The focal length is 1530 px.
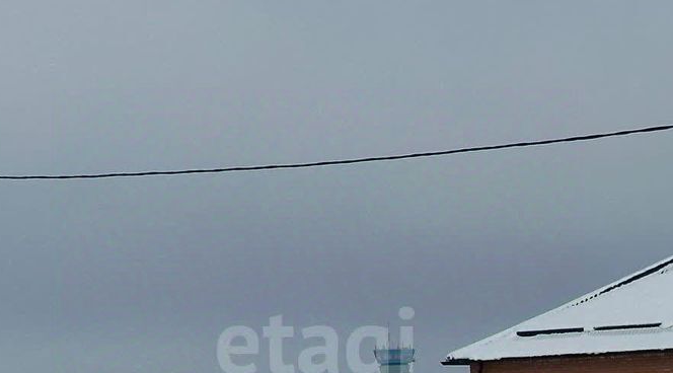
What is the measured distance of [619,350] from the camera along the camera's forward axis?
1521 inches

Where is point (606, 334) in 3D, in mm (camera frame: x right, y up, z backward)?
(6980, -3838, -39588)

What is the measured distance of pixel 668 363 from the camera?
126 ft

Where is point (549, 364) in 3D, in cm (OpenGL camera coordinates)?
(555, -463, -3980)

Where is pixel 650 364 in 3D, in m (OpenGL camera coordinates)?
(7.91, -4.49, -38.61)

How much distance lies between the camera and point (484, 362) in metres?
40.4

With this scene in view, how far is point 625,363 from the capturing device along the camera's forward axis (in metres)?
38.9

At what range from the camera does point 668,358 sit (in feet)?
126

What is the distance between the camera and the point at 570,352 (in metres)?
39.3

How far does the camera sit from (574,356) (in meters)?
39.3

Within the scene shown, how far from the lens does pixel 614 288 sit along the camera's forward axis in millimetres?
42973

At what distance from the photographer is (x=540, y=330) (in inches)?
1610
